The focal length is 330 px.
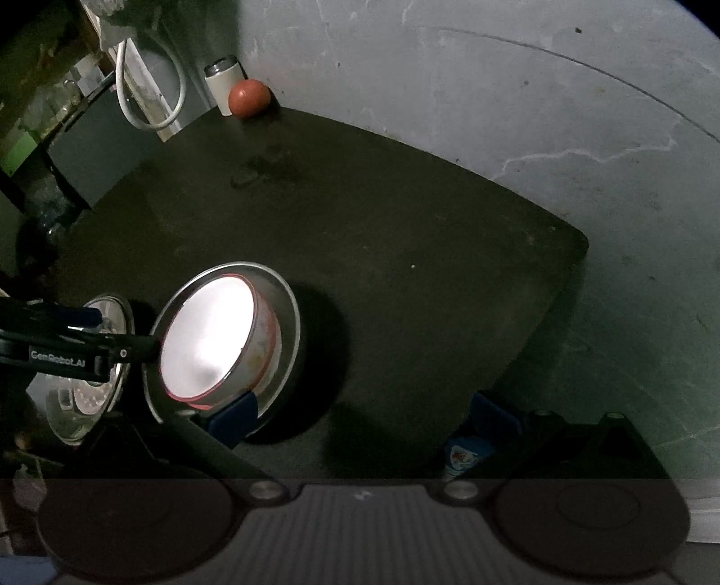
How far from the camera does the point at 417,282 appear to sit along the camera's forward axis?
25.9 cm

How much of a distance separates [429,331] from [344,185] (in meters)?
0.187

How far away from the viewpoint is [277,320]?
0.201 meters

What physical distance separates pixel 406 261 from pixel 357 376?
103 mm

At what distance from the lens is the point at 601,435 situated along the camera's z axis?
6.8cm

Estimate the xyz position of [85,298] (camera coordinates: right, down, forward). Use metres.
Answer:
(-0.395, -0.015, 0.351)

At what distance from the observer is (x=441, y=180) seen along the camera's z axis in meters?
0.312

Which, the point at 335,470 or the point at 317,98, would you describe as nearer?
the point at 335,470

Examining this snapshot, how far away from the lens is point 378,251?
281 millimetres

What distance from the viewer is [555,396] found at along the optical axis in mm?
501

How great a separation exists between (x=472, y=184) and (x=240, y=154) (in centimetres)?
32.3

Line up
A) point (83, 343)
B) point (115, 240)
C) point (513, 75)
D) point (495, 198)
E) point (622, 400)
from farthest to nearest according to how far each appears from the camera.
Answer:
point (115, 240), point (622, 400), point (495, 198), point (513, 75), point (83, 343)

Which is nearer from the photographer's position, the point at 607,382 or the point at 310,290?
the point at 310,290

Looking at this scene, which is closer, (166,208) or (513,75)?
(513,75)

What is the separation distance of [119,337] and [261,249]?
0.540 feet

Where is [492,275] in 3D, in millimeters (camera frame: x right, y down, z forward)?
(99, -27, 249)

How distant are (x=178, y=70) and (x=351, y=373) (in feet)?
2.693

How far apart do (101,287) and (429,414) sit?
17.23 inches

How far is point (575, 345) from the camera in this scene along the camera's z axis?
14.92 inches

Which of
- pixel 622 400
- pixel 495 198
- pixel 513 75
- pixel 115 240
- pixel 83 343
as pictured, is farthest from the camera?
pixel 115 240

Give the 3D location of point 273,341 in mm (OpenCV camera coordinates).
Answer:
(-53, 19, 188)

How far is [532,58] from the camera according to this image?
0.563ft

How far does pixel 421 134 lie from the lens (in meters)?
0.329
